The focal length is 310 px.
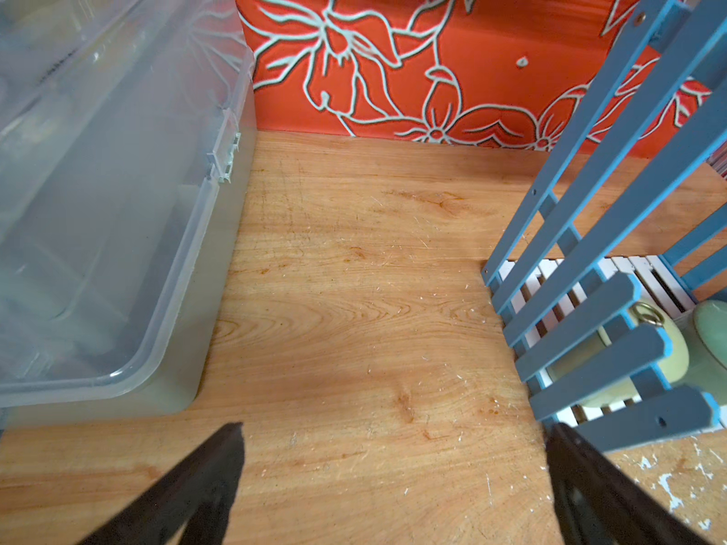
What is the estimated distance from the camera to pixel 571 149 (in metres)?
0.230

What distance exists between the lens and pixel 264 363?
12.31 inches

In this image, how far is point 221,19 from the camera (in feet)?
1.096

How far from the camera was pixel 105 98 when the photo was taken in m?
0.180

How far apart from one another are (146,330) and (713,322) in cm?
44.4

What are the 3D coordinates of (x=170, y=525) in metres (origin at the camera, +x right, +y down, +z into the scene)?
(-0.043, 0.053, 0.075)

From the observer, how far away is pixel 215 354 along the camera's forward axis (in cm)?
31.4

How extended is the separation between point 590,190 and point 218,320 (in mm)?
360

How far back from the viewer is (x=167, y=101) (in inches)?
9.27

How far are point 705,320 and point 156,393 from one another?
44.8 centimetres

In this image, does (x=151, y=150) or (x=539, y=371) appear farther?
(x=539, y=371)

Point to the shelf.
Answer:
(568,304)

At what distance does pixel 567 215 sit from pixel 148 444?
391mm

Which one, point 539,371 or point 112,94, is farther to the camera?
point 539,371

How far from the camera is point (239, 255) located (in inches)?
15.00

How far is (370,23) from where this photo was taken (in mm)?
437

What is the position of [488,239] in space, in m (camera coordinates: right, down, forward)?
(0.184, -0.046, 0.428)

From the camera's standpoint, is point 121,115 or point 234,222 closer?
point 121,115
